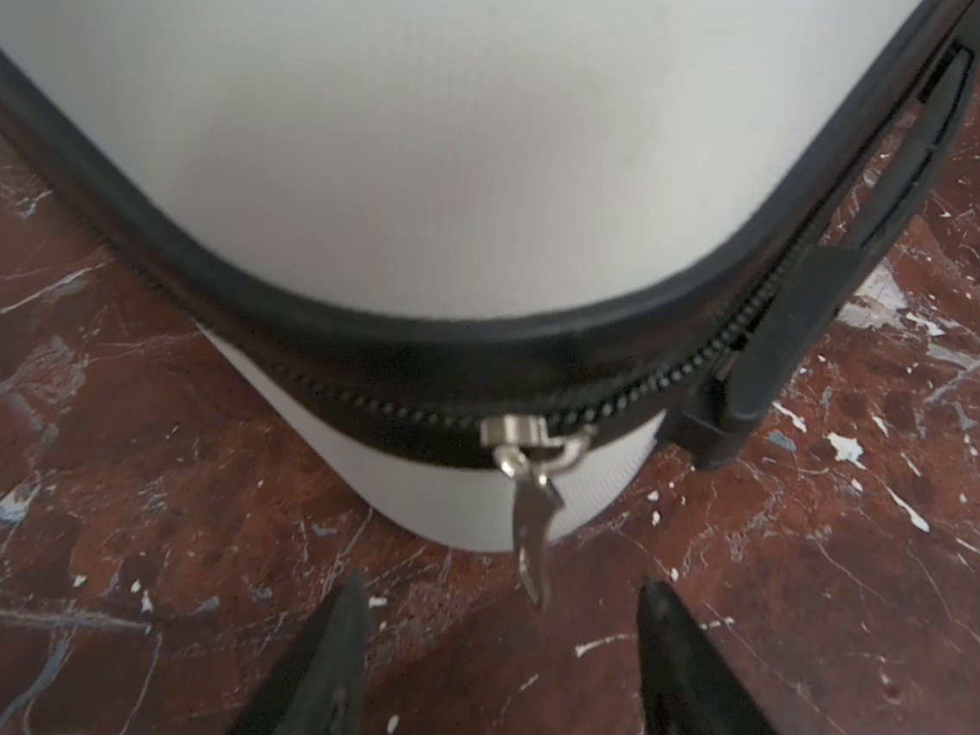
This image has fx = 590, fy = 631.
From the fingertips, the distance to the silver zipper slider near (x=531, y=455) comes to 3.0 cm.
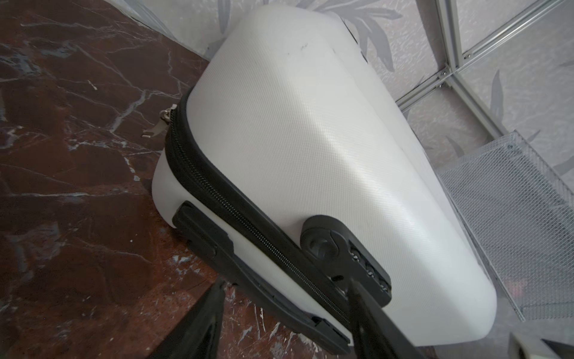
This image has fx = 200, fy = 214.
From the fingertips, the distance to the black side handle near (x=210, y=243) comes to 9.0 cm.
